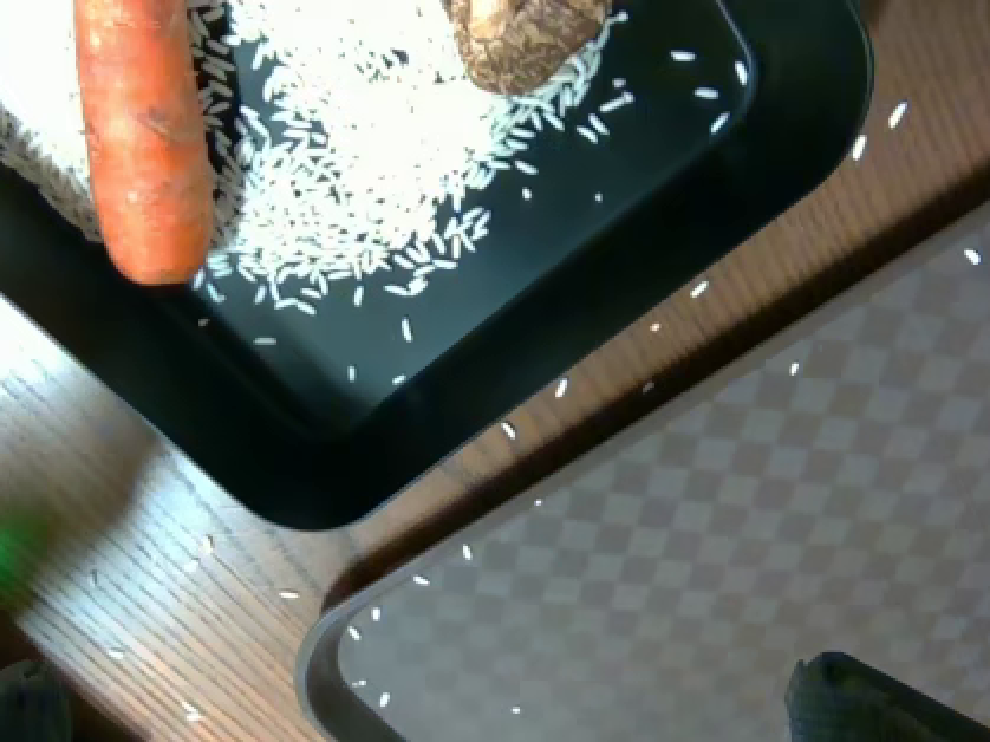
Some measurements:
The orange carrot at [145, 119] is located 14.7 centimetres from the end effector's fingertips.
Relative to the camera, the black tray at [313, 440] sits at a depth of 24.2 centimetres.
Seen from the wrist camera, the black tray at [313, 440] is offset from the fingertips by 3.7 centimetres to the left.
